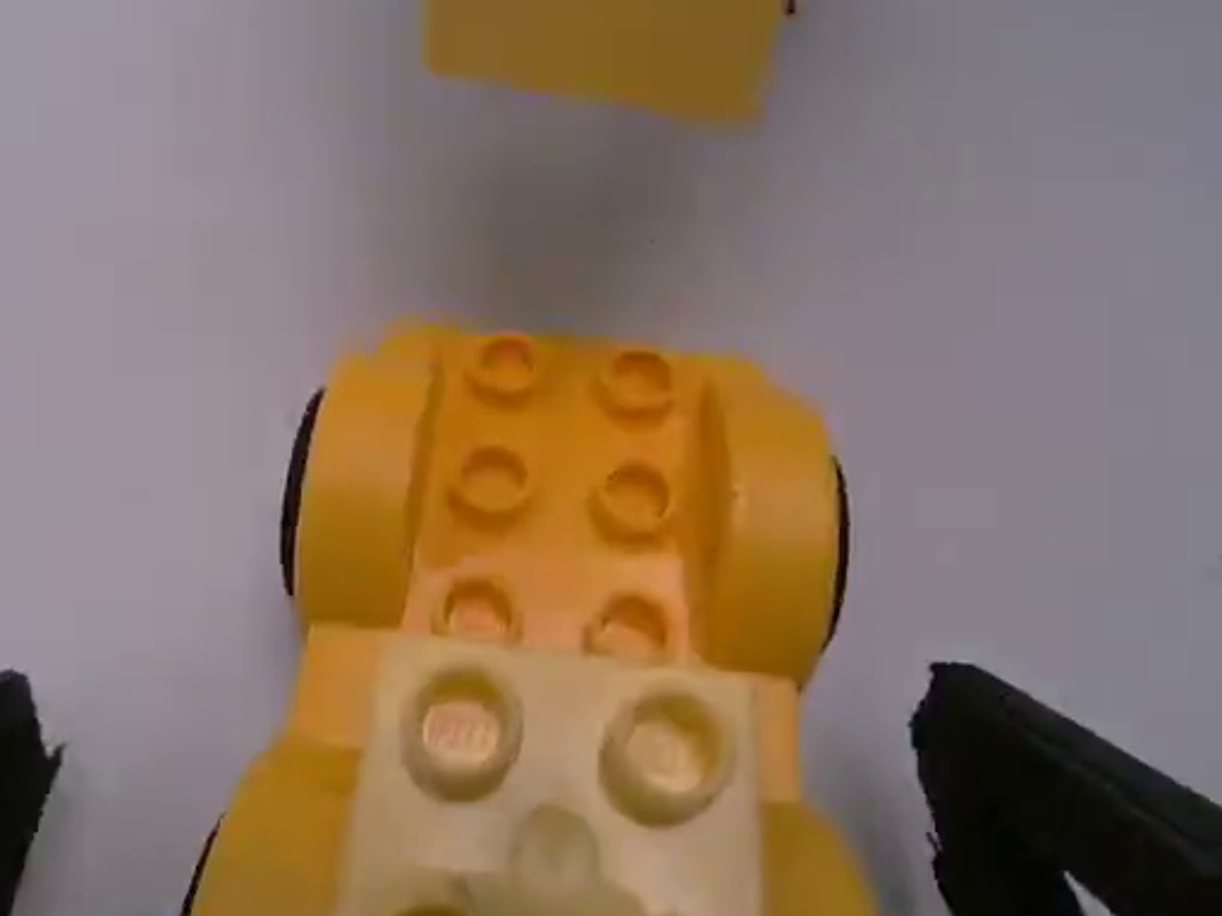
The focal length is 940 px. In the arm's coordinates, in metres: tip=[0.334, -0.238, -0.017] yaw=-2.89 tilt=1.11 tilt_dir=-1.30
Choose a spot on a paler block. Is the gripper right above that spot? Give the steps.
Paler block: at (555, 814)
Spot straight below the gripper: (484, 720)
Error right in the image ~ 0.006 m
Error up in the image ~ -0.012 m
Image right, in the arm's axes = (cos(yaw), sin(yaw)) = (cos(-2.89), sin(-2.89)) = (-0.969, -0.249)
Image up, in the arm's axes = (-sin(yaw), cos(yaw)) = (0.249, -0.969)
Move = error right * image right + error up * image up = 0.006 * (-0.969, -0.249) + (-0.012) * (0.249, -0.969) = (-0.009, 0.010) m
Goal = tip + move = (0.334, -0.238) + (-0.009, 0.010) = (0.325, -0.228) m
Distance to move = sqrt((-0.009)**2 + 0.010**2) = 0.013 m
Lined up (within 0.02 m)? 0.013 < 0.02, so yes
